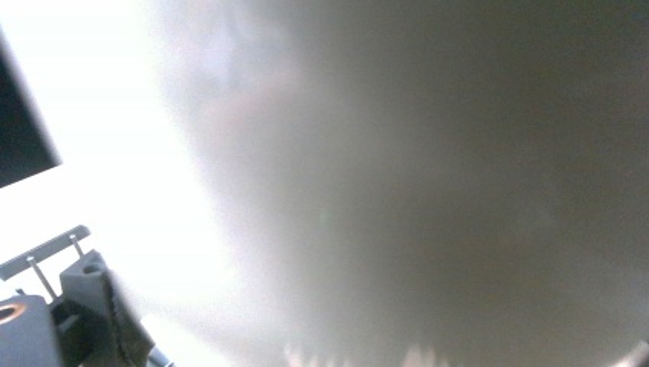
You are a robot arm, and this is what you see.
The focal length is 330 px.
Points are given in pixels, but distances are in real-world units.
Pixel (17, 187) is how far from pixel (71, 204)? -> About 0.084 m apart.
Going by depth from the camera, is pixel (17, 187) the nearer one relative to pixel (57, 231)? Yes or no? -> no
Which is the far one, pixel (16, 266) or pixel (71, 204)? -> Pixel (71, 204) is the more distant one.
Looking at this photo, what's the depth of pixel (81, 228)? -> About 0.188 m.
